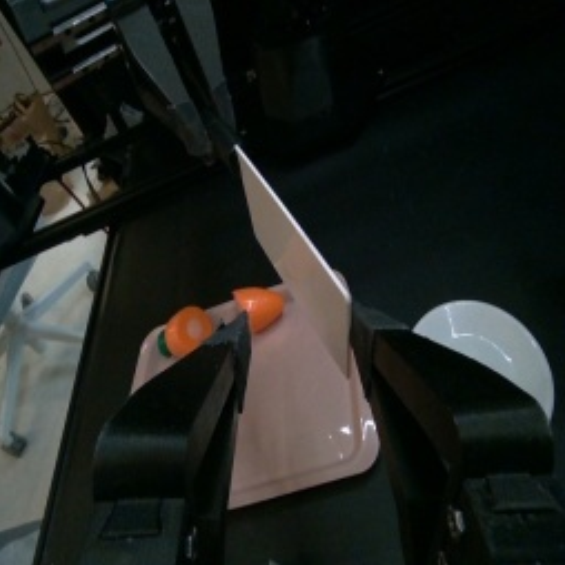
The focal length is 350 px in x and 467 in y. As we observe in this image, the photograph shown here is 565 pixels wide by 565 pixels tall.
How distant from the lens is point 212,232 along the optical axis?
1.541 feet

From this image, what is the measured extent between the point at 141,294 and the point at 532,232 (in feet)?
1.416

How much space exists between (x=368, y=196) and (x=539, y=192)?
0.167 m

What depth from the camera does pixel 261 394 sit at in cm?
32.1

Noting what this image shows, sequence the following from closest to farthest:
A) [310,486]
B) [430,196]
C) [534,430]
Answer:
[534,430] < [310,486] < [430,196]

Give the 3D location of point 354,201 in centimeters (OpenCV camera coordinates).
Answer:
(8.4, -7.1, 40.6)

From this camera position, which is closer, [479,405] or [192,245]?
[479,405]

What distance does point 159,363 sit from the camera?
37.2cm

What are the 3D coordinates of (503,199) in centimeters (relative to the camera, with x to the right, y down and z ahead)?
(22.3, -6.3, 34.7)

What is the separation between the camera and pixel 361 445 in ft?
0.882

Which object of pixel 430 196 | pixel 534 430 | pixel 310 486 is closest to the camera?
pixel 534 430

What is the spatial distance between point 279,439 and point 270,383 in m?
0.042

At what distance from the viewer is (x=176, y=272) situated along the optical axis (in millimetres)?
447

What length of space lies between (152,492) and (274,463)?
0.230 m

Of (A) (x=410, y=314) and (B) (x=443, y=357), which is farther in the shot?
(A) (x=410, y=314)

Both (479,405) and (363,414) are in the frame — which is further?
(363,414)

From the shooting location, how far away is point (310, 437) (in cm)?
28.8

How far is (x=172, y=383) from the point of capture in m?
0.090

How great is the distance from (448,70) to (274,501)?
1.575ft

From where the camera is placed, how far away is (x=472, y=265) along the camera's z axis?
0.317 metres

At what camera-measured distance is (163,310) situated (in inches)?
16.43

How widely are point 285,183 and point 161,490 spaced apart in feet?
1.352

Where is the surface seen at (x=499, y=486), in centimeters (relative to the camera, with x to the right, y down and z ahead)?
(4.5, 3.2, 7.2)
